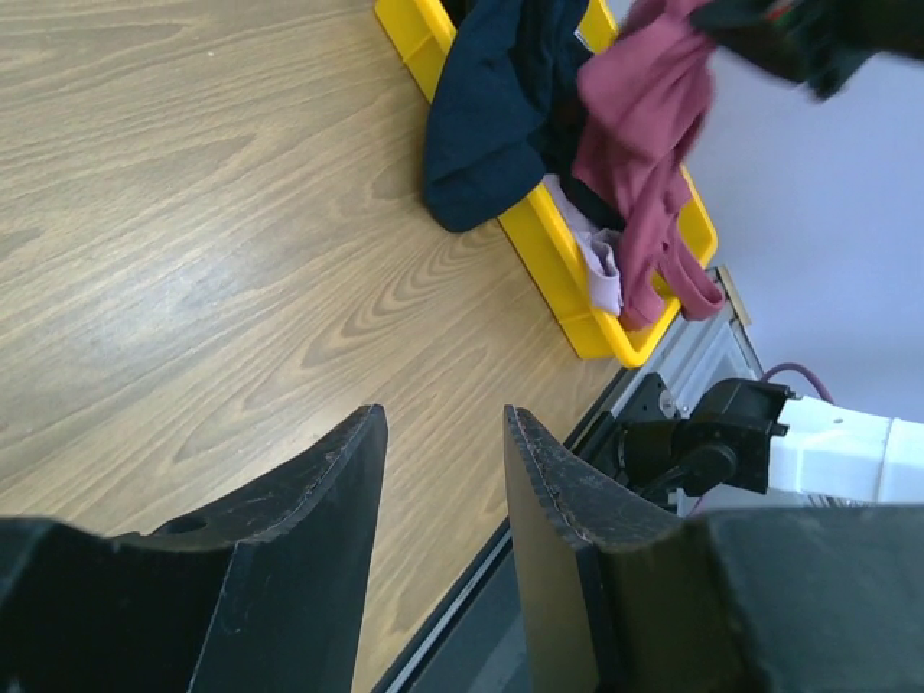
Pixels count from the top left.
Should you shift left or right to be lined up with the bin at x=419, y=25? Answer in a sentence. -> I'm going with left.
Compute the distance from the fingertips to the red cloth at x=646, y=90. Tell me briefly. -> My estimate: 34.4 centimeters.
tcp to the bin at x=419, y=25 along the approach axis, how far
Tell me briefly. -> The bin at x=419, y=25: 36.5 centimeters.
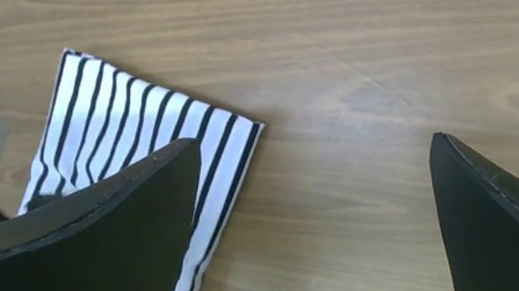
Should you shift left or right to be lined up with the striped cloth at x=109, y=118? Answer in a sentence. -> I'm going with left.
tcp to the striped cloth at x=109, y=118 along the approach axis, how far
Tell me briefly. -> The striped cloth at x=109, y=118: 15.6 centimeters.
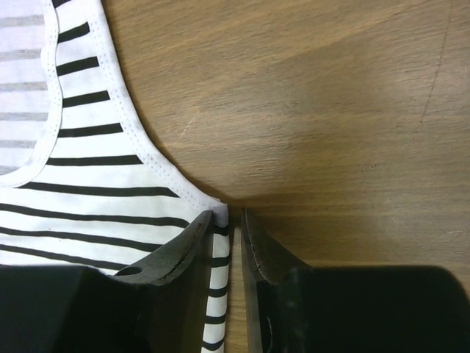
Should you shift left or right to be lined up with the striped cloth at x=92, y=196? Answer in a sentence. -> I'm going with left.
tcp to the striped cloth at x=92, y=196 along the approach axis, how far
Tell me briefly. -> The striped cloth at x=92, y=196: 2.3 centimeters.
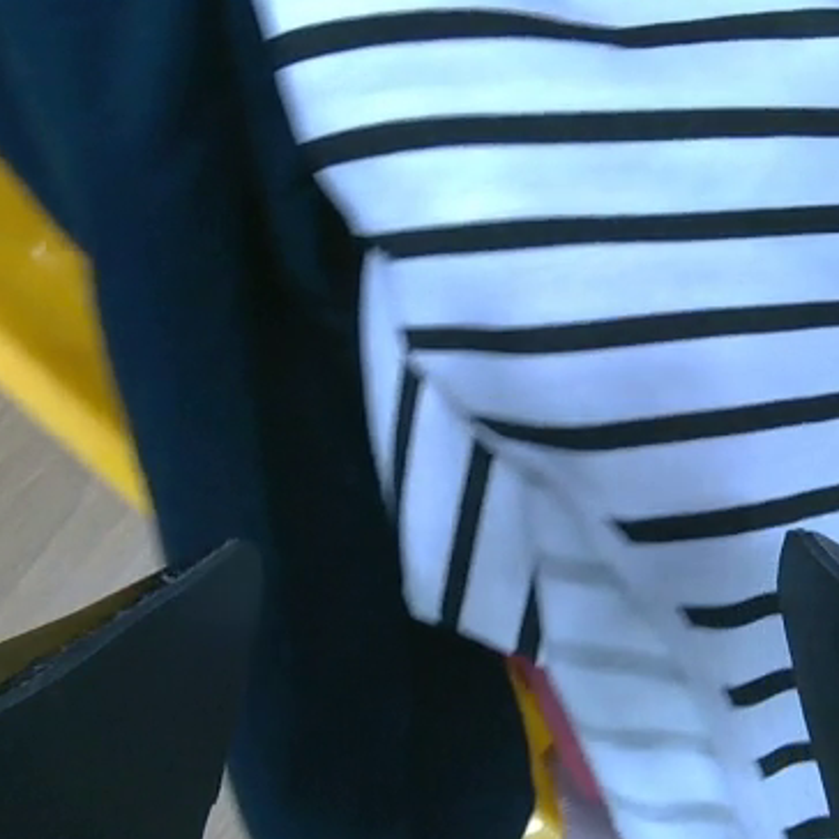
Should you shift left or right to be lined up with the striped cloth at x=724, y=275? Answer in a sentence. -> I'm going with right.
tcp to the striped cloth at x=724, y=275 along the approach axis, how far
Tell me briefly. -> The striped cloth at x=724, y=275: 4.8 centimeters.
